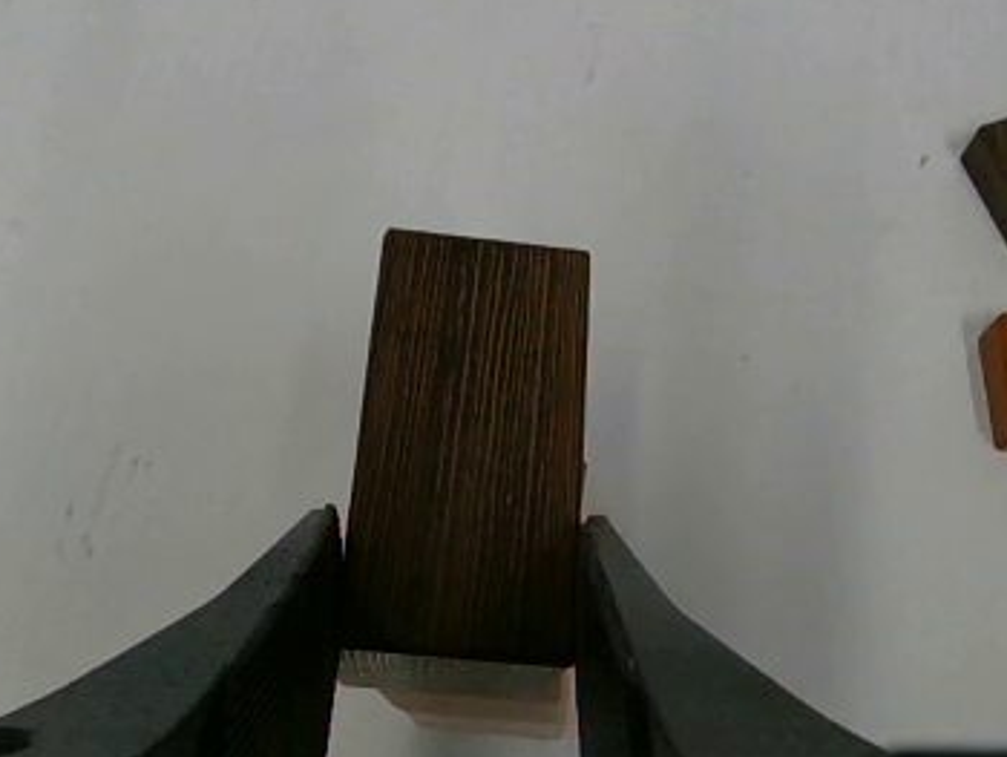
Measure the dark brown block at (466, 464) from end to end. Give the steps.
Physical size ≈ 5.8 cm
Edges: (457, 657), (477, 240)
Size in pixels = √((477 - 457)² + (657 - 240)²) = 417 px
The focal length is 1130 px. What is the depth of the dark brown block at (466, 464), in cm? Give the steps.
Distance from the camera = focal length × physical size / size in pixels = 1130 × 5.8 / 417 = 15.7 cm
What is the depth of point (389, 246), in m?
0.158
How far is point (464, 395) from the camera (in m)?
0.150
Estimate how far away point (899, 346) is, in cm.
27.3
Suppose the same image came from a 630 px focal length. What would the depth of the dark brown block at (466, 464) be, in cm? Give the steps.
Distance from the camera = focal length × physical size / size in pixels = 630 × 5.8 / 417 = 8.8 cm
